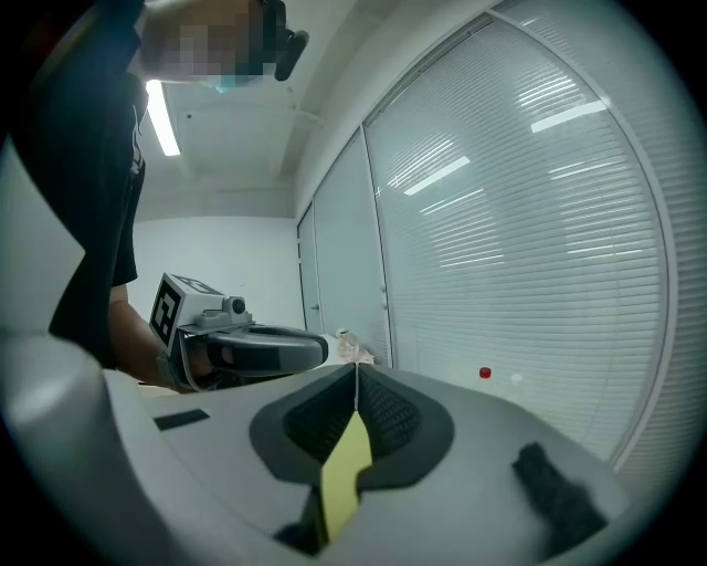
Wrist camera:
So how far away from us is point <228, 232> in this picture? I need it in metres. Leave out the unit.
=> 2.169
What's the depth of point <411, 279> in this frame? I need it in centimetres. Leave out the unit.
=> 78.3
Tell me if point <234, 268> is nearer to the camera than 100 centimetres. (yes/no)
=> No.
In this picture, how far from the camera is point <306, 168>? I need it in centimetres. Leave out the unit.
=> 208.7
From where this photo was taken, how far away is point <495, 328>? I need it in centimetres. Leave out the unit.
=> 46.4
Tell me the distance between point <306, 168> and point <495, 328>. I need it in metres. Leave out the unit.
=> 2.700
